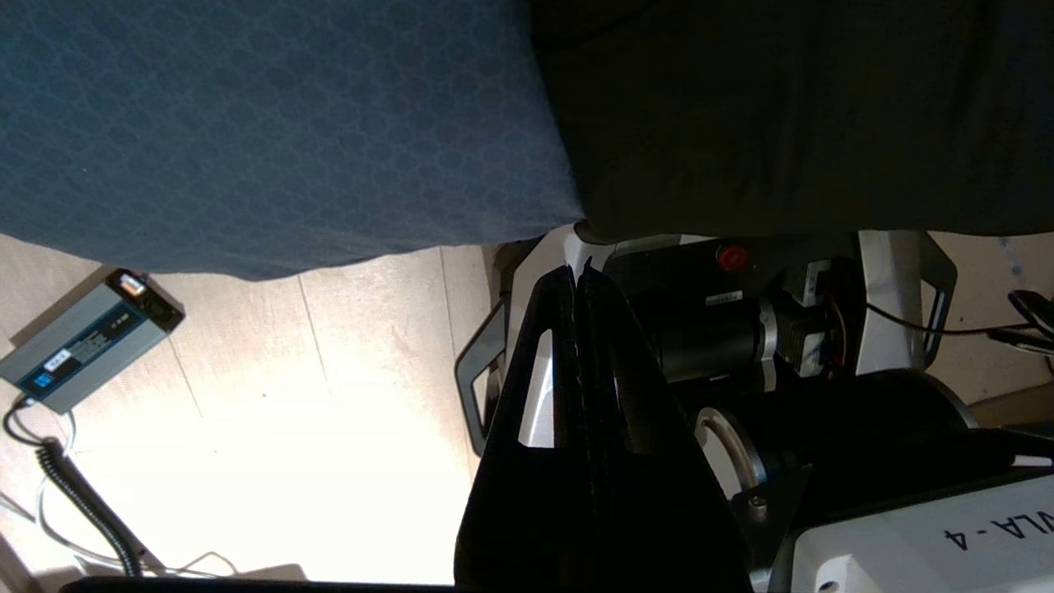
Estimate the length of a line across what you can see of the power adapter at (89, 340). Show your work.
Physical size ≈ 10.9 cm
Edges: (65, 307), (115, 375)
Size in the image = √((115 - 65)² + (375 - 307)²) = 84 px
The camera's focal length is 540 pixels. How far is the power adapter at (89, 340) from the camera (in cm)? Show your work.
Distance = focal length · physical size / size in the image = 540 · 10.9 / 84 = 70.1 cm
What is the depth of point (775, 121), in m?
0.154
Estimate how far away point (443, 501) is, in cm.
98.9
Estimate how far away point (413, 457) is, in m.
0.920
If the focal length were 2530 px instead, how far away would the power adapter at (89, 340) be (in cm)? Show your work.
Distance = focal length · physical size / size in the image = 2530 · 10.9 / 84 = 328.3 cm
